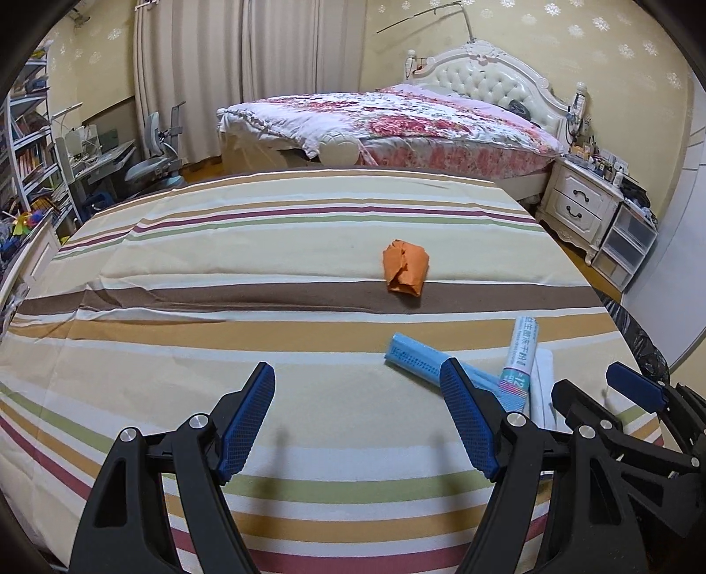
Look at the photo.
object width the orange paper (centimetres): 3.4
sensor-to-striped cloth distance (centimetres): 16.7
